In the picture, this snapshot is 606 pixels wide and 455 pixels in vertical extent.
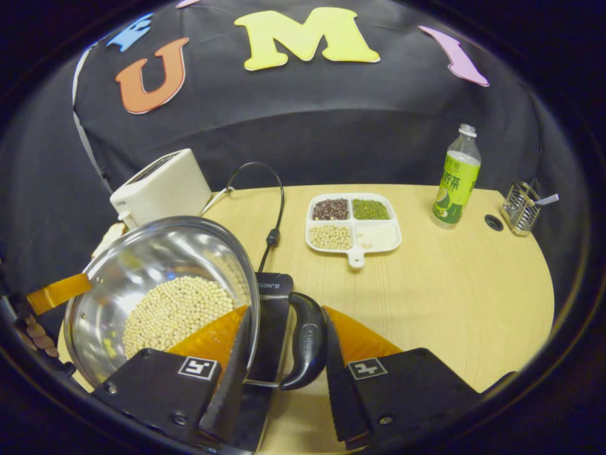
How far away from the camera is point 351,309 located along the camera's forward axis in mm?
233

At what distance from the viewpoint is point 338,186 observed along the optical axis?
0.464 meters

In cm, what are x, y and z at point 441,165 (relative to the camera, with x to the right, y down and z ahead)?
(43.6, -21.7, 49.6)

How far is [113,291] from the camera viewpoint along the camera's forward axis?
168 millimetres

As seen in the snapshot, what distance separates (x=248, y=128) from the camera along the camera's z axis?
0.483m

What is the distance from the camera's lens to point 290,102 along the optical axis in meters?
0.437

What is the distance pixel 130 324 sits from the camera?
0.157 meters

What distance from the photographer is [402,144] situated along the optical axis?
481mm

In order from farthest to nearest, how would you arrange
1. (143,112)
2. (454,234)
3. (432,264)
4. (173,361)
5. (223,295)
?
(143,112) > (454,234) > (432,264) > (223,295) > (173,361)

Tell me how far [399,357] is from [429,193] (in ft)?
1.504

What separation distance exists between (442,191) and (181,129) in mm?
670

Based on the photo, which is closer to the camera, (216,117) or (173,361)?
(173,361)

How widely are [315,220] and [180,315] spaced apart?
0.872 feet

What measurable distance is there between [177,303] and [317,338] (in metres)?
0.181

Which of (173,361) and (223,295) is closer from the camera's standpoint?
(173,361)

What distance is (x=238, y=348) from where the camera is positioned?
0.080 m

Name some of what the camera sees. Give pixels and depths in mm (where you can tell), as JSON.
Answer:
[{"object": "table", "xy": [445, 284], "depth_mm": 234}, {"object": "black cable", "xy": [273, 239]}, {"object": "black cooktop", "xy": [273, 337], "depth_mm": 157}, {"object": "green-labelled bottle", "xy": [456, 177]}, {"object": "pot", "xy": [161, 259], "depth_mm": 209}, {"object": "wire holder", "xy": [521, 208]}]

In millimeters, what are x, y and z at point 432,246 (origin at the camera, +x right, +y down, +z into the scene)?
(220, 35, 293)
